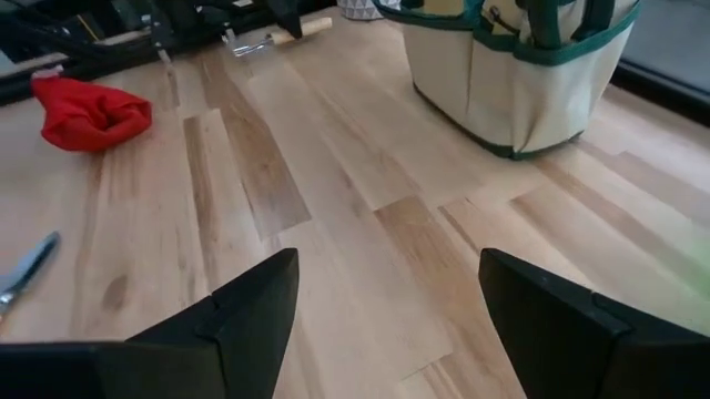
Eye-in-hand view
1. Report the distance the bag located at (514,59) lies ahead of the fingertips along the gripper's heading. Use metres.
Roughly 0.155 metres ahead of the tips.
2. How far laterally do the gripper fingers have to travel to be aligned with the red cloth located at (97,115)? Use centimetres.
Should be 28.8 centimetres left.
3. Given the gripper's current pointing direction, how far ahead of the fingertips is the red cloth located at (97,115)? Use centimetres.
The red cloth located at (97,115): 28.3 centimetres.
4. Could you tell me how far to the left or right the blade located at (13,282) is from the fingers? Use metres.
0.277 metres left, approximately.
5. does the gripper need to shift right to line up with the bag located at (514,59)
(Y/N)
Y.
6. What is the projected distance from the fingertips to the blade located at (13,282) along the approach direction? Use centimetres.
Roughly 13.7 centimetres.
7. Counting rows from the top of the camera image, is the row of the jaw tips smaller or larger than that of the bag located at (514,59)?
The row number is larger for the jaw tips.
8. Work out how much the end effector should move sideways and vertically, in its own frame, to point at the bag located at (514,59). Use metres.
The gripper should go 0.088 metres right and 0.060 metres up.
